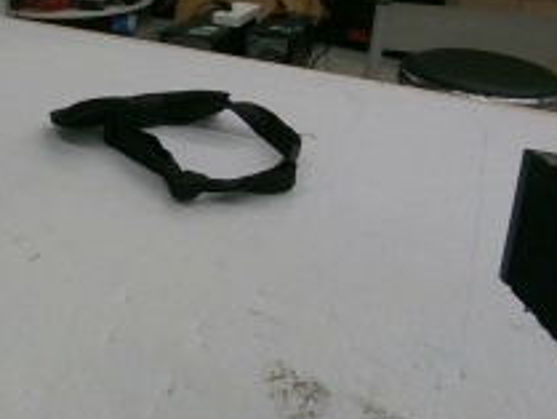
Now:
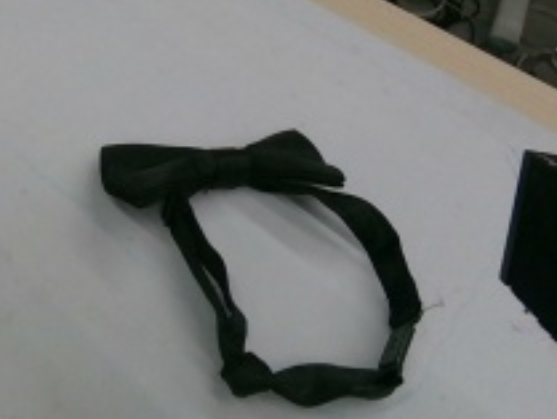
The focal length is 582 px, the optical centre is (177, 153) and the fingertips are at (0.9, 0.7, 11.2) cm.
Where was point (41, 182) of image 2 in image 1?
[6, 140]
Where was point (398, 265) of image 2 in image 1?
[279, 127]
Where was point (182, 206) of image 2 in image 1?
[119, 123]
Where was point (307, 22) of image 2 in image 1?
[186, 56]
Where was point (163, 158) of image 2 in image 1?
[98, 104]
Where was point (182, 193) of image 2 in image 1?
[117, 114]
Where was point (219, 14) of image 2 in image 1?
[119, 60]
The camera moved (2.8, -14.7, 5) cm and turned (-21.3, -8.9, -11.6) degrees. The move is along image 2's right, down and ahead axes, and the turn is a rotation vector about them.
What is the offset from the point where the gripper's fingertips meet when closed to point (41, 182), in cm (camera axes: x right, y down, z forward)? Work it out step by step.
In image 1: (6, 140)
Lens distortion: small
With the camera's turn undone = (6, 140) rotated by (21.3, 8.9, 11.6) degrees = (119, -112)
Parallax in y = -112 - 182 = -294 px
Pixels from centre = -112 - 153 = -265 px
Depth = (focal length * move down - pixels from centre * move ahead) / parallax = (582 * (-14.7) - (-265) * 5) / (-294) = (-8555.4 - (-1325)) / (-294) = -7230.4 / (-294) = 24.6 cm
Right of the camera = (x - centre x) * depth / focal length = (41 - 177) * 24.6 / 582 = -5.7 cm
Down from the camera = (y - centre y) * depth / focal length = (182 - 153) * 24.6 / 582 = 1.2 cm
Offset = (right, down, depth) - fingertips = (-5.7, 1.2, 24.6) - (0.9, 0.7, 11.2) = (-6.6, 0.5, 13.4) cm
If I closed now, would that point be between the fingertips? no
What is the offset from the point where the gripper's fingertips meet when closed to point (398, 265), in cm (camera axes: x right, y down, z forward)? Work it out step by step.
In image 1: (279, 127)
Lens distortion: small
With the camera's turn undone = (279, 127) rotated by (21.3, 8.9, 11.6) degrees = (417, -74)
Parallax in y = -74 - 265 = -339 px
Pixels from centre = -74 - 153 = -227 px
Depth = (focal length * move down - pixels from centre * move ahead) / parallax = (582 * (-14.7) - (-227) * 5) / (-339) = (-8555.4 - (-1135)) / (-339) = -7420.4 / (-339) = 21.9 cm
Right of the camera = (x - centre x) * depth / focal length = (398 - 177) * 21.9 / 582 = 8.3 cm
Down from the camera = (y - centre y) * depth / focal length = (265 - 153) * 21.9 / 582 = 4.2 cm
Offset = (right, down, depth) - fingertips = (8.3, 4.2, 21.9) - (0.9, 0.7, 11.2) = (7.4, 3.5, 10.7) cm
If I closed now, would that point be between the fingertips? no
